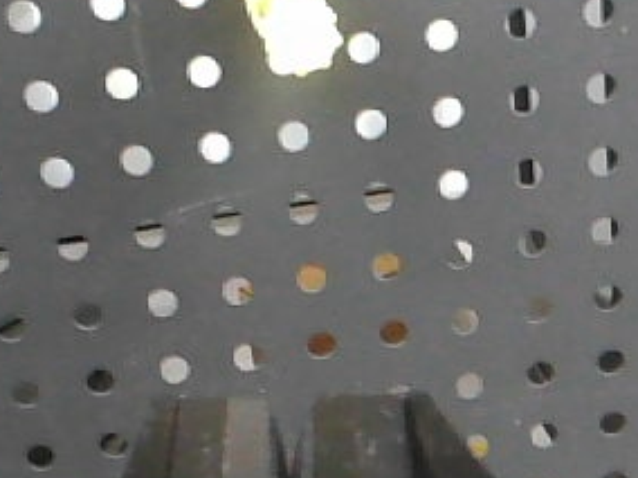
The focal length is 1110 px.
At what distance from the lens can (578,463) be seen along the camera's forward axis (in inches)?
10.47

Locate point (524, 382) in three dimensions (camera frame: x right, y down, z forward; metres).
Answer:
(0.046, 0.032, 0.254)

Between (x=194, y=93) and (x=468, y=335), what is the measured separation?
82 mm

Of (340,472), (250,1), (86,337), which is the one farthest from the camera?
(86,337)

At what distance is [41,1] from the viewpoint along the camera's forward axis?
20.5cm

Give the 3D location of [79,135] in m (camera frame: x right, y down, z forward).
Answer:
(-0.047, -0.020, 0.216)

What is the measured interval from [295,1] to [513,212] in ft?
0.228

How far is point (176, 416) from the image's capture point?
0.108m

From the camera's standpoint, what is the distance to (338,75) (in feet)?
0.720

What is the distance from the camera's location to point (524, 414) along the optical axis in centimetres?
25.7

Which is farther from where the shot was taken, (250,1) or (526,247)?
(526,247)

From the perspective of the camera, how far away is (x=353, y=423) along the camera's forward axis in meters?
0.106

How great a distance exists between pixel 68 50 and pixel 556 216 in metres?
0.107

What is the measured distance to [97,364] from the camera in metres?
0.236

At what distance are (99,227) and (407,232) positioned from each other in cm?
6.4

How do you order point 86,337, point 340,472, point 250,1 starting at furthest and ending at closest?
1. point 86,337
2. point 250,1
3. point 340,472

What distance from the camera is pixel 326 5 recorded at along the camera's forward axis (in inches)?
8.04

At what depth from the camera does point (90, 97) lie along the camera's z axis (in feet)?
0.699

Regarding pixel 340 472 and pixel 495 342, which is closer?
pixel 340 472

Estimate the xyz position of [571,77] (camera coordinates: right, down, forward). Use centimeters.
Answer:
(5.1, -3.3, 22.8)

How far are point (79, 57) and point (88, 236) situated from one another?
0.122ft

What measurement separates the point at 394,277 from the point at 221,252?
0.037 m
